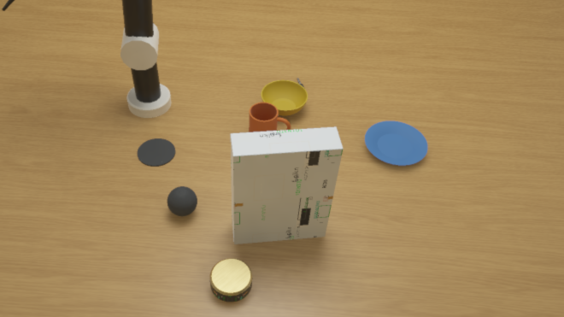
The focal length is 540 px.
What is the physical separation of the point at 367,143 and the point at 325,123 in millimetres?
134

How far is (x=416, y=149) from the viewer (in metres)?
1.37

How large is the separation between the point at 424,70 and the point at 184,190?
2.777ft

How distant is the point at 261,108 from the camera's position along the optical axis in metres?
1.37

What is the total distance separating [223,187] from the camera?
49.46 inches

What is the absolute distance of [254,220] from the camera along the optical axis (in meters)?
1.09

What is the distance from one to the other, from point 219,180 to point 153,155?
18.0 centimetres

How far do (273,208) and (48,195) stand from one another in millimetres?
535

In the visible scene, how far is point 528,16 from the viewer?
1.85 metres

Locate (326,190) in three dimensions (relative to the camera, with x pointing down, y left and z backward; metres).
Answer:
(0.062, -0.088, -1.057)

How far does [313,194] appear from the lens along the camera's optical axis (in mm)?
1061

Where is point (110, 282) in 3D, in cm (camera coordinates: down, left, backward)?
(25.1, 34.7, -106.7)

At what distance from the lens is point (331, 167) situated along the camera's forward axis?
1.01 meters

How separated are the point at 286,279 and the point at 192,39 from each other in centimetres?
87.9

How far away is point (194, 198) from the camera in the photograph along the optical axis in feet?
3.82

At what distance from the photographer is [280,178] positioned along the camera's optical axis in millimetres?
1010

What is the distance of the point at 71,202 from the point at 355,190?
0.66m

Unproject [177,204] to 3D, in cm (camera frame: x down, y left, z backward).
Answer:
(9.9, 22.6, -114.6)
